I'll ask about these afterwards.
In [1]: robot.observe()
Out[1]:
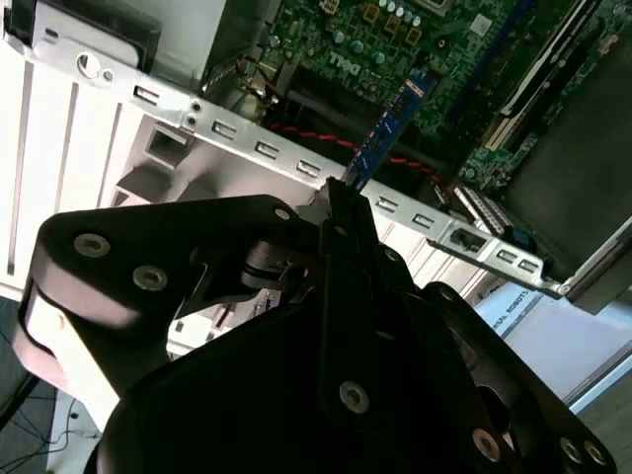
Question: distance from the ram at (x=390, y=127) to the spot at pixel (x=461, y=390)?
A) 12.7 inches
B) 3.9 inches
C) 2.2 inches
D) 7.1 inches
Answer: B

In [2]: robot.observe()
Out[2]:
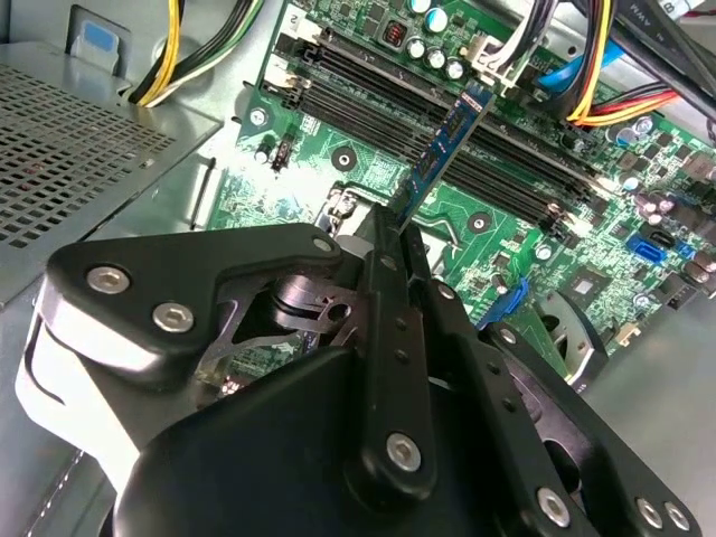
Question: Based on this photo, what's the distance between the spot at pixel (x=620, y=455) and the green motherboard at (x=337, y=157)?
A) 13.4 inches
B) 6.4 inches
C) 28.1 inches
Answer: B

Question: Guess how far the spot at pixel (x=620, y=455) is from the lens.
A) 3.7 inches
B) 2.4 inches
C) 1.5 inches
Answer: A

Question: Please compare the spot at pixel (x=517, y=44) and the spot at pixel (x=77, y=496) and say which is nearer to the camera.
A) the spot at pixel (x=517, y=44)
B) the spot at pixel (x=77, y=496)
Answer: A

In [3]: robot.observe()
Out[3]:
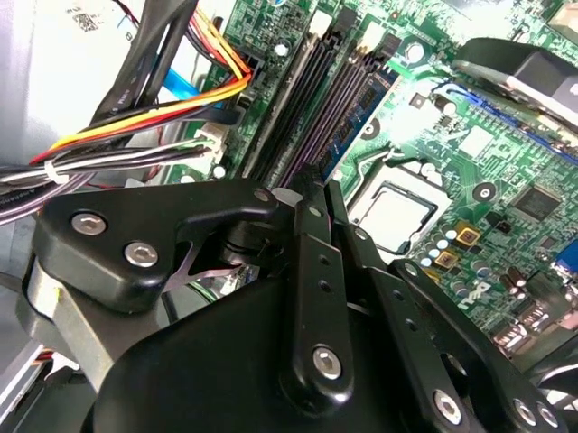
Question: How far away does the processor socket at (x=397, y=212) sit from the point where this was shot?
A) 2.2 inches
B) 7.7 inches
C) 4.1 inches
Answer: B

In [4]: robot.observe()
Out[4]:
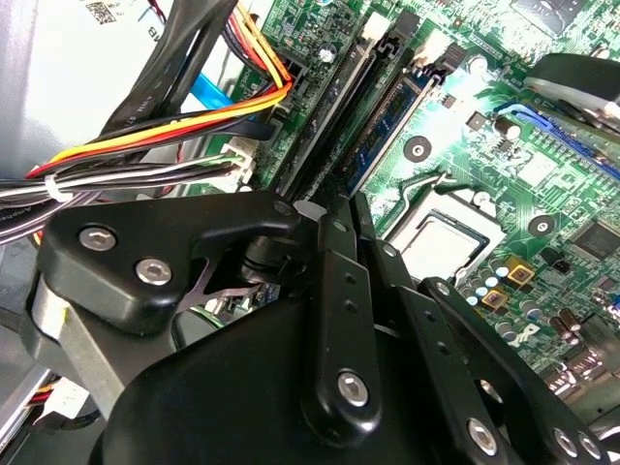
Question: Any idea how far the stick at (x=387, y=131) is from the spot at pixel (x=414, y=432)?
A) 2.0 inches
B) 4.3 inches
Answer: B

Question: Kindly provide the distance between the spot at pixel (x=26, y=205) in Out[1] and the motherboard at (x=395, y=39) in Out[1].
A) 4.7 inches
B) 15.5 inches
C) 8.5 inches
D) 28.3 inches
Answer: B

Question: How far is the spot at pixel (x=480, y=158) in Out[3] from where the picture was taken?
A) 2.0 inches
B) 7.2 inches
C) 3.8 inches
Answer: B

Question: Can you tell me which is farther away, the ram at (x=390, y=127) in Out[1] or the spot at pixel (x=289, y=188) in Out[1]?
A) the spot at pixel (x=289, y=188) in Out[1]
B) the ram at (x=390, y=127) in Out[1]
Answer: A

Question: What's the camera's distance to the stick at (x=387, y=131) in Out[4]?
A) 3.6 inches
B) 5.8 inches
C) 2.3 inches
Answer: B

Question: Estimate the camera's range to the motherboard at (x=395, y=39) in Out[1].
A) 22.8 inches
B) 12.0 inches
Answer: B

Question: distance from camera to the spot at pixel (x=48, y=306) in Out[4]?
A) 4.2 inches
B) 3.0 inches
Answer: B

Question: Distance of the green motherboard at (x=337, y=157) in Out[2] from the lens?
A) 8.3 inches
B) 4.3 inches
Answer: A

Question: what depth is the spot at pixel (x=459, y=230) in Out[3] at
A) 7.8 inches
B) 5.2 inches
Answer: A

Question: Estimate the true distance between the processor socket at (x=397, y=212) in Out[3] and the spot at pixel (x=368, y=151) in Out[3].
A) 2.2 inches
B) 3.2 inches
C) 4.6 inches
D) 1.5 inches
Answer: D

